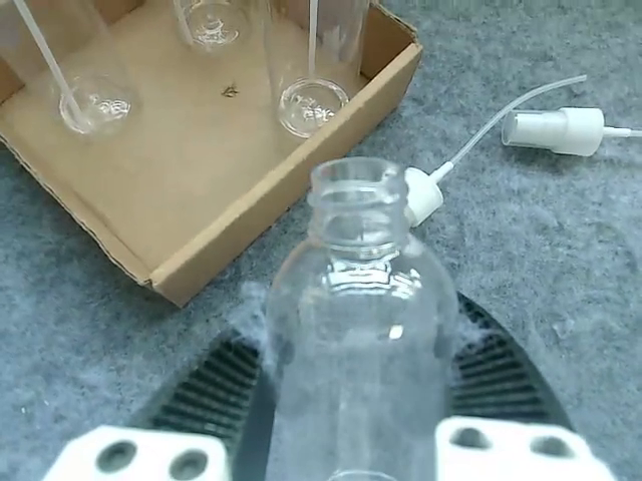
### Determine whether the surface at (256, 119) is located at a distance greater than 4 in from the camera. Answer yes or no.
Yes

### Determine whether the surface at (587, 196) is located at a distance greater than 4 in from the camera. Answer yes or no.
Yes

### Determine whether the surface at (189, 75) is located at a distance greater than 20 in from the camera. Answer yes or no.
No

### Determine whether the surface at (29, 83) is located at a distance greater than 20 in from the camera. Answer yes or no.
No

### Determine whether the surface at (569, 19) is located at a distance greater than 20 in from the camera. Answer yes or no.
No

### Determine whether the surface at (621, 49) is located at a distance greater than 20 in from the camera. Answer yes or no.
No

